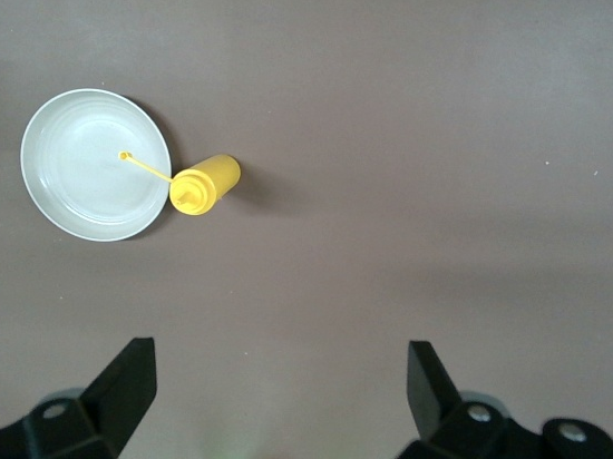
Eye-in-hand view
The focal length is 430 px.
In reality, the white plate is 19.8cm wide.
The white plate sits 57.4cm from the camera.
